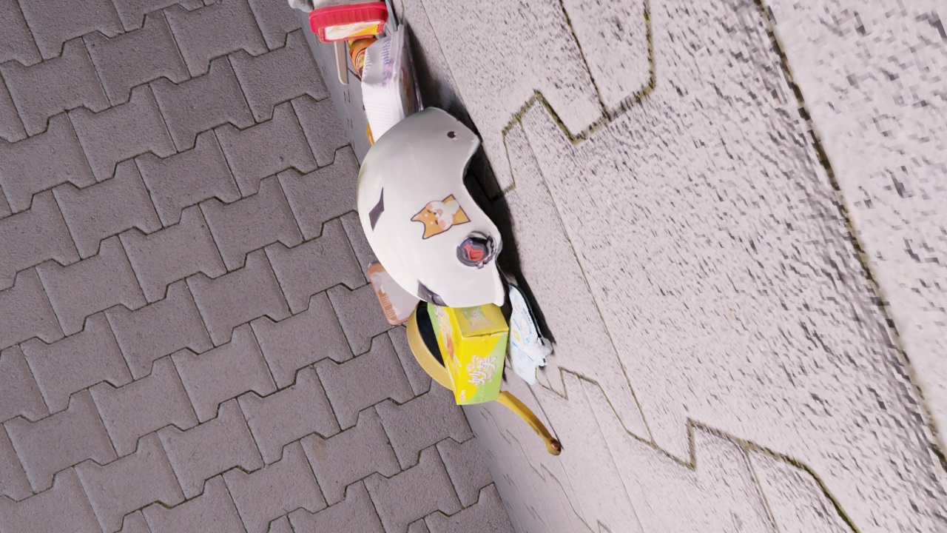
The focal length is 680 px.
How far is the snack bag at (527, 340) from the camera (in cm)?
93.7
